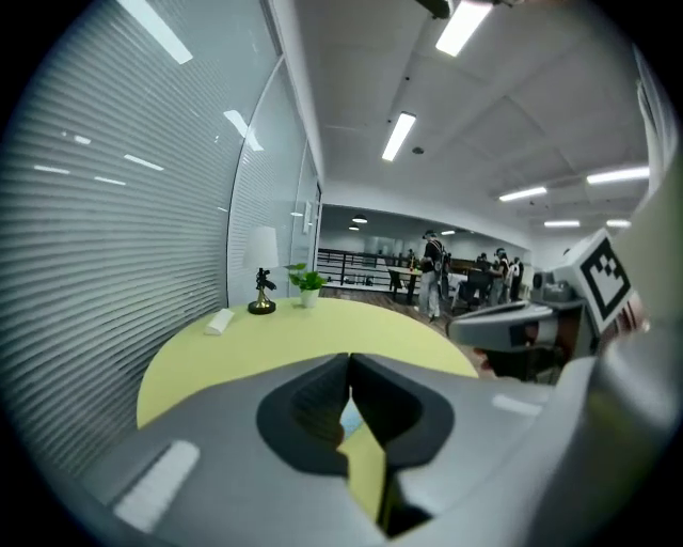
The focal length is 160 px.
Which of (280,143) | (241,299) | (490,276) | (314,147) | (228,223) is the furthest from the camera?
(490,276)

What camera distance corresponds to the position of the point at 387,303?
331.1 cm

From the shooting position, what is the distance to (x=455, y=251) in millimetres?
4824

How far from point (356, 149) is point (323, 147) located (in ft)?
3.258

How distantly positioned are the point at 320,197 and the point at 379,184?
4.868 ft

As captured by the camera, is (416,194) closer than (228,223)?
No

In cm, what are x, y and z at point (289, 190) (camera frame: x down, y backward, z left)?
(-83.8, -147.1, 55.3)

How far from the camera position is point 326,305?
2.880ft

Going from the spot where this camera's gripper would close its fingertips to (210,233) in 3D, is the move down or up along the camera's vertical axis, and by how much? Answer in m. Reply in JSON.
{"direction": "up", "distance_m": 0.230}

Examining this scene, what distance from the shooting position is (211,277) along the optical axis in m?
0.618

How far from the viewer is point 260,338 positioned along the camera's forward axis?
0.490 m

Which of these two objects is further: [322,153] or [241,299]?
[322,153]

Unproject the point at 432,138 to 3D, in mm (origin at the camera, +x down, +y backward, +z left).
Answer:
(-2835, -2522, -1842)

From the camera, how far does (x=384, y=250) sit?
4.636 m

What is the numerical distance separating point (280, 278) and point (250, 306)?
35.89 inches

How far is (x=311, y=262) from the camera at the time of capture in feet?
11.463

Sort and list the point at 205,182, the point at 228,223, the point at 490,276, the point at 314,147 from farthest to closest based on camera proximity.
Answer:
1. the point at 490,276
2. the point at 314,147
3. the point at 228,223
4. the point at 205,182

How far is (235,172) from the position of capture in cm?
63.6

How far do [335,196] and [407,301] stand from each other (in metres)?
3.033

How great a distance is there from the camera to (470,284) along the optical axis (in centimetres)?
262.7

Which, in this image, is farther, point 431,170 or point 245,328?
point 431,170

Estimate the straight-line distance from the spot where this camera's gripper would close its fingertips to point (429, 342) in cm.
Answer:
57.1

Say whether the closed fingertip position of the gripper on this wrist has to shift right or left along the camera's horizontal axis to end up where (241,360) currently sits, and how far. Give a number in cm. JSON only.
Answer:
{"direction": "left", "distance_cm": 29.0}

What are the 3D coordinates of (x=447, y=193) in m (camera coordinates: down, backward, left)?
(-2.196, -3.716, -2.829)

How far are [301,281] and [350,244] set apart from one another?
3.900 metres

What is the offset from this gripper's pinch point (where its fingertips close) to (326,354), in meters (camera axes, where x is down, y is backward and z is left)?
(0.192, -0.348, 0.064)

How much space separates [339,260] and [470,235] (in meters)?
4.451
